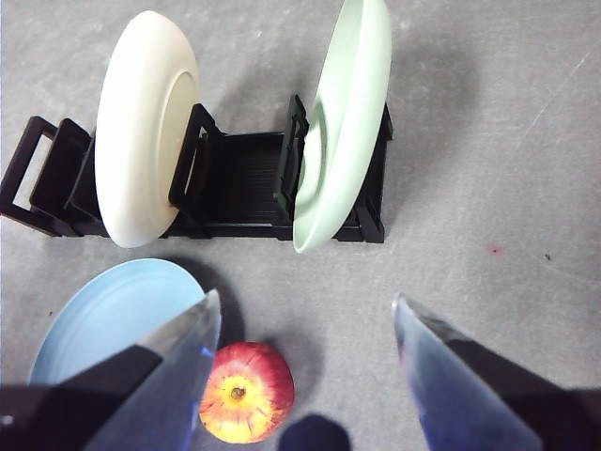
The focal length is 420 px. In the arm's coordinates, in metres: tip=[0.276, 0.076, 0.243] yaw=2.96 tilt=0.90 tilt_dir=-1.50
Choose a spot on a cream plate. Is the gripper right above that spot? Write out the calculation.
Cream plate: at (142, 127)
Where the gripper would land: (398, 403)
Gap right in the image ≈ -0.139 m
Gap up in the image ≈ 0.161 m
Image right, in the arm's axes = (cos(yaw), sin(yaw)) = (cos(2.96), sin(2.96)) = (-0.984, 0.181)
Image up, in the arm's axes = (-sin(yaw), cos(yaw)) = (-0.181, -0.984)
Move = gap right × image right + gap up × image up = -0.139 × (-0.984, 0.181) + 0.161 × (-0.181, -0.984) = (0.108, -0.184) m
Goal = tip + move = (0.276, 0.076) + (0.108, -0.184) = (0.384, -0.108) m
Length of the move = √(0.108² + (-0.184)²) = 0.213 m
Lined up (within 0.02 m)? 0.213 ≥ 0.02, so no
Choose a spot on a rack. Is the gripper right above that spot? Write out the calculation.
Rack: at (239, 179)
Where the gripper would land: (398, 403)
Gap right in the image ≈ -0.141 m
Gap up in the image ≈ 0.215 m
Image right, in the arm's axes = (cos(yaw), sin(yaw)) = (cos(2.96), sin(2.96)) = (-0.984, 0.181)
Image up, in the arm's axes = (-sin(yaw), cos(yaw)) = (-0.181, -0.984)
Move = gap right × image right + gap up × image up = -0.141 × (-0.984, 0.181) + 0.215 × (-0.181, -0.984) = (0.100, -0.237) m
Goal = tip + move = (0.276, 0.076) + (0.100, -0.237) = (0.376, -0.161) m
Length of the move = √(0.100² + (-0.237)²) = 0.257 m
Lined up (within 0.02 m)? 0.257 ≥ 0.02, so no
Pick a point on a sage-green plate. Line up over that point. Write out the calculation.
Sage-green plate: at (343, 123)
Where the gripper would land: (398, 403)
Gap right in the image ≈ 0.001 m
Gap up in the image ≈ 0.122 m
Image right, in the arm's axes = (cos(yaw), sin(yaw)) = (cos(2.96), sin(2.96)) = (-0.984, 0.181)
Image up, in the arm's axes = (-sin(yaw), cos(yaw)) = (-0.181, -0.984)
Move = gap right × image right + gap up × image up = 0.001 × (-0.984, 0.181) + 0.122 × (-0.181, -0.984) = (-0.023, -0.120) m
Goal = tip + move = (0.276, 0.076) + (-0.023, -0.120) = (0.253, -0.044) m
Length of the move = √((-0.023)² + (-0.120)²) = 0.122 m
Lined up before the move (within 0.02 m)? 0.122 ≥ 0.02, so no
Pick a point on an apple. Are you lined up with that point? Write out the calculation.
Apple: at (246, 389)
Where the gripper would land: (398, 403)
Gap right in the image ≈ -0.098 m
Gap up in the image ≈ 0.005 m
Image right, in the arm's axes = (cos(yaw), sin(yaw)) = (cos(2.96), sin(2.96)) = (-0.984, 0.181)
Image up, in the arm's axes = (-sin(yaw), cos(yaw)) = (-0.181, -0.984)
Move = gap right × image right + gap up × image up = -0.098 × (-0.984, 0.181) + 0.005 × (-0.181, -0.984) = (0.096, -0.023) m
Goal = tip + move = (0.276, 0.076) + (0.096, -0.023) = (0.372, 0.053) m
Length of the move = √(0.096² + (-0.023)²) = 0.099 m
Lined up (within 0.02 m)? 0.099 ≥ 0.02, so no
